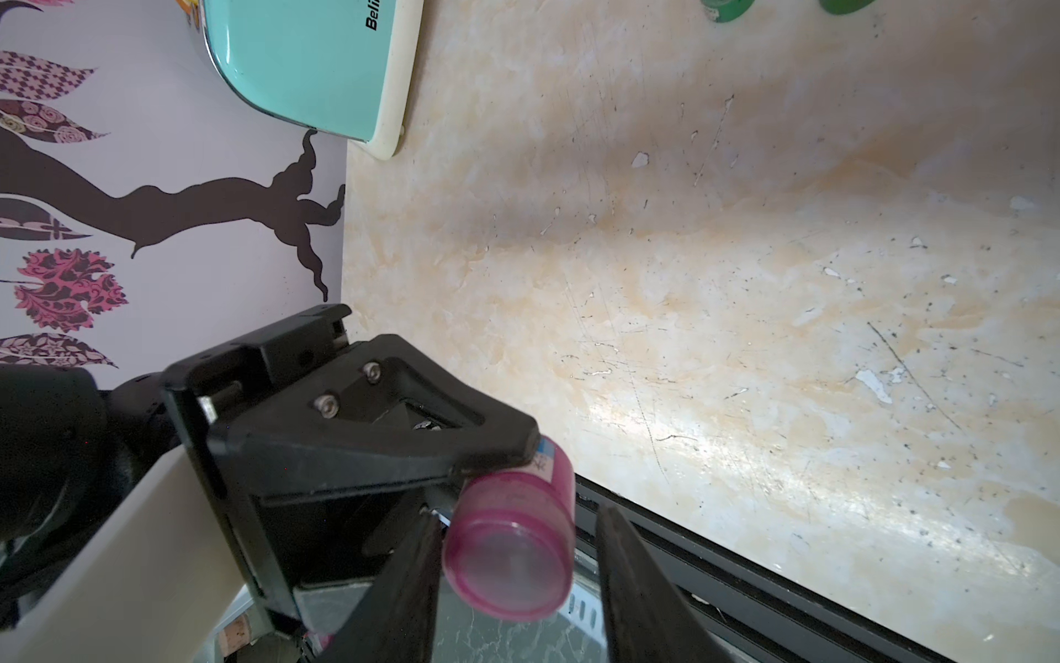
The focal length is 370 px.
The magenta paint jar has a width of 3 cm.
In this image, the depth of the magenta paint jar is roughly 9 cm.
